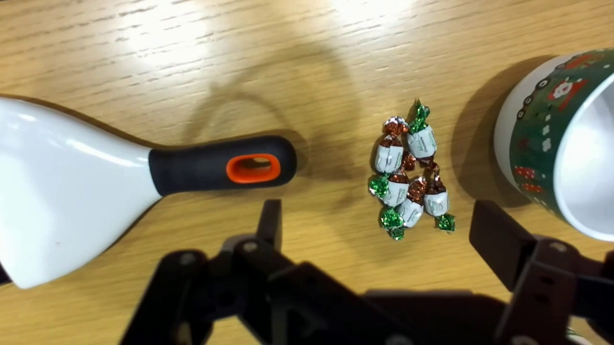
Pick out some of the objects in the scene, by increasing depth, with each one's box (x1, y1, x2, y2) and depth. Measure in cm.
- green and white mug: [494, 48, 614, 242], 20.8 cm
- white scoop: [0, 97, 296, 288], 24.2 cm
- wrapped candy: [407, 100, 437, 160], 26.6 cm
- wrapped candy: [375, 117, 408, 173], 27.0 cm
- wrapped candy: [369, 170, 409, 207], 28.0 cm
- wrapped candy: [424, 162, 455, 232], 28.8 cm
- wrapped candy: [395, 176, 427, 228], 29.0 cm

